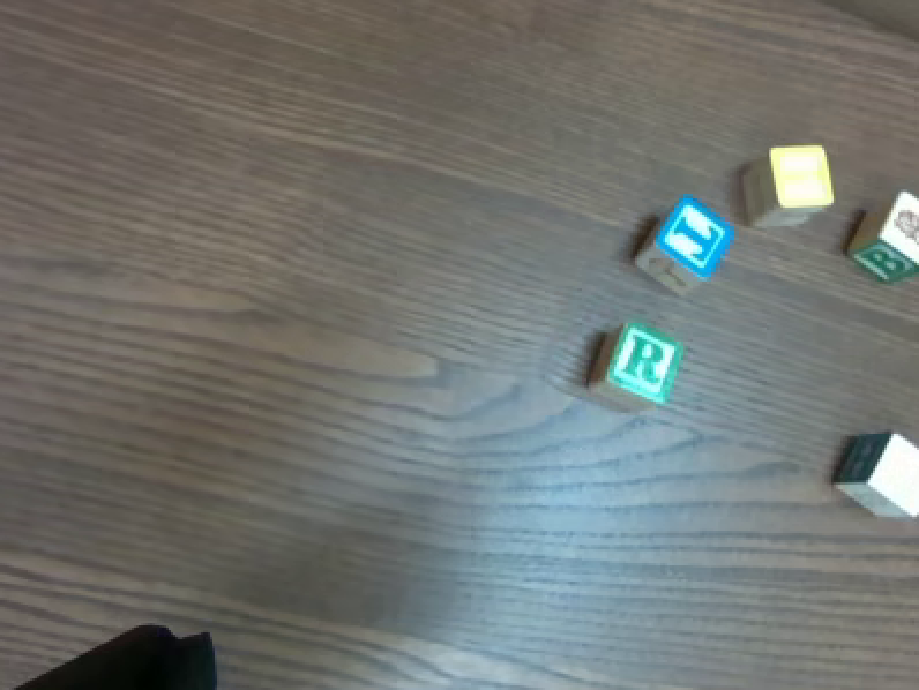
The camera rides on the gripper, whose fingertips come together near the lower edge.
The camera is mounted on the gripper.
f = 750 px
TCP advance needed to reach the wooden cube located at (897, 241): 29.9 cm.
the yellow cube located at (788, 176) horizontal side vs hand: Right.
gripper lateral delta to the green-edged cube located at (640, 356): Right: 4.2 cm.
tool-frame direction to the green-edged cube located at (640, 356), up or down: Down.
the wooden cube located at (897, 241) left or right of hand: Right.
